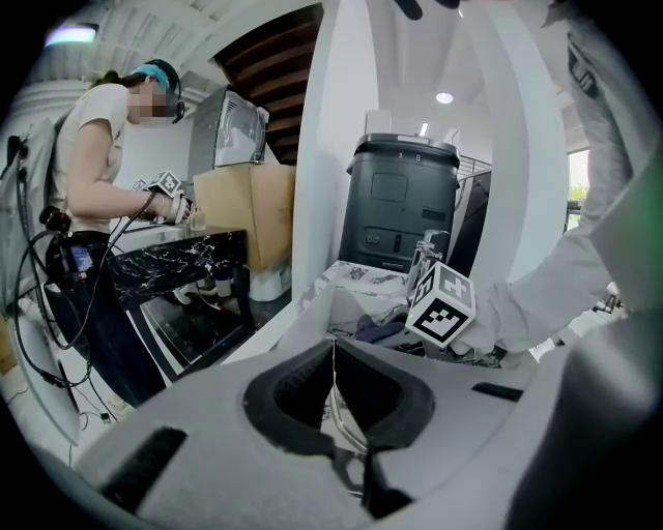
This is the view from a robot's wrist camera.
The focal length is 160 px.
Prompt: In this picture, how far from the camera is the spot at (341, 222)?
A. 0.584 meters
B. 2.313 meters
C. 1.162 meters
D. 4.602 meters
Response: C

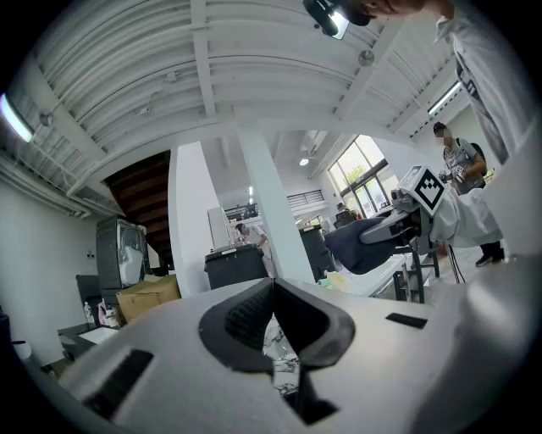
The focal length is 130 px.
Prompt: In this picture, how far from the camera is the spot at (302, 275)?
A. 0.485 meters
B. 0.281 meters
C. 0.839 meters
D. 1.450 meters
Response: C

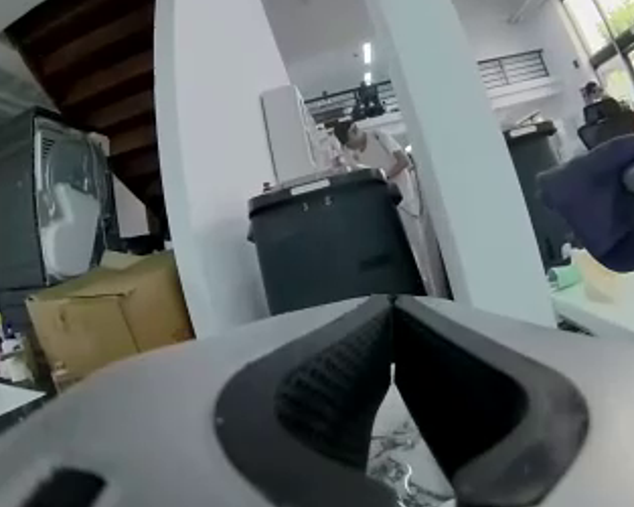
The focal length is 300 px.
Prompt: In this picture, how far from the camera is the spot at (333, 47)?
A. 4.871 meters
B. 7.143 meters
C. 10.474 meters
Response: A

